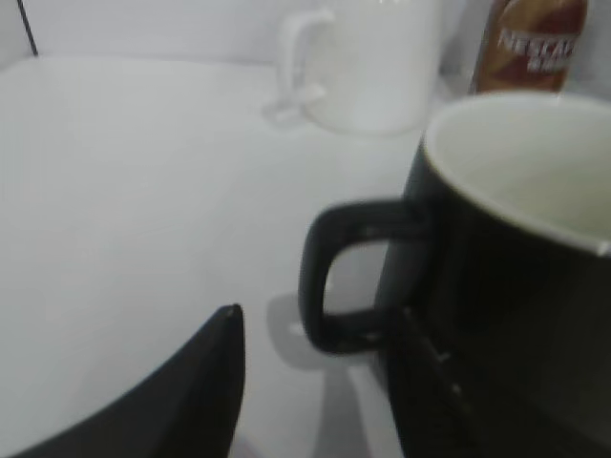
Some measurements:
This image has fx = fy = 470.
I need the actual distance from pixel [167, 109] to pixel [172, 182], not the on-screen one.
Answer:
97 mm
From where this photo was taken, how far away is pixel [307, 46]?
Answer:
298 mm
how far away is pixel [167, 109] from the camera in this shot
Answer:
335 mm
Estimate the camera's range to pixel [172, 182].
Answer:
260 mm
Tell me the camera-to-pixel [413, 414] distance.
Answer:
96 mm
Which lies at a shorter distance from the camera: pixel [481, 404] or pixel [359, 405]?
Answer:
Pixel [481, 404]
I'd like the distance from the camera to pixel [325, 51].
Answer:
289 mm
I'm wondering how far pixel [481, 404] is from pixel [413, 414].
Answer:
24 mm
